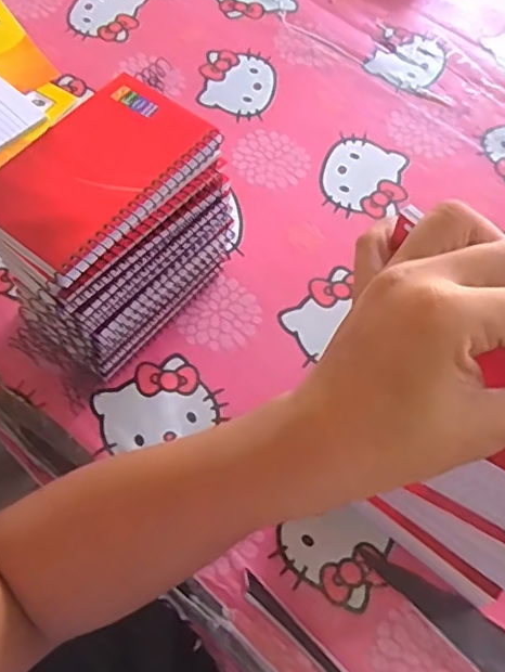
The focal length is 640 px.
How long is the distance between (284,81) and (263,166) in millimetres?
108

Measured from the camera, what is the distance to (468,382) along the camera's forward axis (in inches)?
8.79

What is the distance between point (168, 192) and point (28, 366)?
0.169 meters

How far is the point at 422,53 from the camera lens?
2.051ft

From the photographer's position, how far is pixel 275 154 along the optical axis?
557 mm

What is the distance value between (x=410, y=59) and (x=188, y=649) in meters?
0.567

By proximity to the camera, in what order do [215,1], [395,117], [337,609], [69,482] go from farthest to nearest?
[215,1], [395,117], [337,609], [69,482]

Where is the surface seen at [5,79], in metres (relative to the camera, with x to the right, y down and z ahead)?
(-0.234, -0.243, 0.592)

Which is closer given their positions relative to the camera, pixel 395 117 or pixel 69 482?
pixel 69 482

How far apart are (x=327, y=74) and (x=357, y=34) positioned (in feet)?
0.207

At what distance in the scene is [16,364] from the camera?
1.461 ft

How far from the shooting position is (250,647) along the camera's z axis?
15.02 inches

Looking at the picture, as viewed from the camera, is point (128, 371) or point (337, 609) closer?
point (337, 609)

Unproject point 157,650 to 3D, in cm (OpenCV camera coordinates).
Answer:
(-7.7, 25.2, 52.4)

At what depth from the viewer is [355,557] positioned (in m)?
0.408

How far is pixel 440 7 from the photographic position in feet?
2.179

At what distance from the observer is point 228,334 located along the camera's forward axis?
1.564ft

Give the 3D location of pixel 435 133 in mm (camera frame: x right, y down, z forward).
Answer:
(163, -181, 575)

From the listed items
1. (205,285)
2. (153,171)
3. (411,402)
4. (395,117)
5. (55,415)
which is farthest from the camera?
(395,117)

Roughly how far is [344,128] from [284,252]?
5.80 inches

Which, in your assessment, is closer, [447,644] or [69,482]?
[69,482]

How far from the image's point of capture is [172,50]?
1.984 ft

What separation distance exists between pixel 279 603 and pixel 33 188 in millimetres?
281
